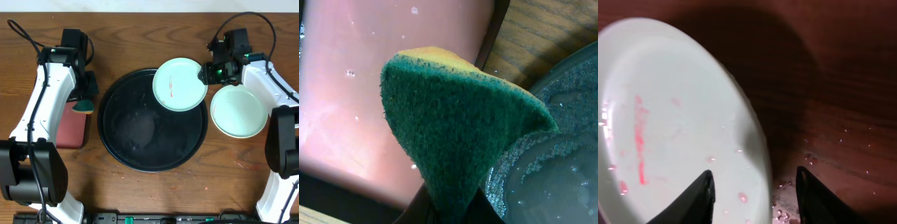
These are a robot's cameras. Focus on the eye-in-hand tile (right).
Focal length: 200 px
How far ahead of the fingertips is the plate at x=664, y=112, measured along the gripper's pointing direction?
A) 5.1 cm B) 10.6 cm C) 7.4 cm D) 15.4 cm
=> C
Where is the plate at x=664, y=112 left-right relative to the gripper fingers, and how far?
A) 6.8 cm left B) 6.8 cm right
=> A
